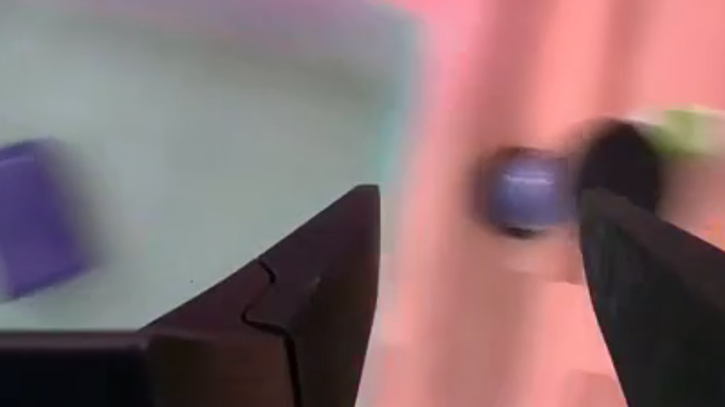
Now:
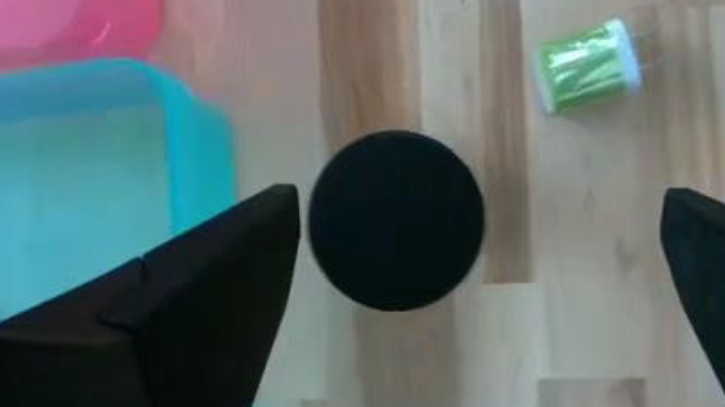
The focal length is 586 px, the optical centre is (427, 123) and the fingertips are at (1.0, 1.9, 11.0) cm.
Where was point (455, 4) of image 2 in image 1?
[583, 68]
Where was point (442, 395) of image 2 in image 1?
[498, 369]
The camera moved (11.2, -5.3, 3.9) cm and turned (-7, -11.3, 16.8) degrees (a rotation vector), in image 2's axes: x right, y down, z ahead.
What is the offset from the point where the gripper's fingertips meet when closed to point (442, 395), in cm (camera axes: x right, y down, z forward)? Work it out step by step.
In image 1: (498, 369)
Lens distortion: small
With the camera's turn undone = (498, 369) rotated by (7, 11.3, -16.8) degrees = (673, 252)
Shift in x = 673 − 442 = 231 px
Pixels from centre = 673 − 427 = 246 px
Depth = (focal length × move right − pixels from centre × move ahead) / shift = (586 × 11.2 − 246 × 3.9) / 231 = (6563.2 − 959.4) / 231 = 5603.8 / 231 = 24.3 cm
Right of the camera = (x − centre x) × depth / focal length = (442 − 427) × 24.3 / 586 = 0.6 cm
Down from the camera = (y − centre y) × depth / focal length = (395 − 123) × 24.3 / 586 = 11.3 cm
Offset = (right, down, depth) − fingertips = (0.6, 11.3, 24.3) − (1.0, 1.9, 11.0) = (-0.4, 9.4, 13.3) cm
Between the fingers? no
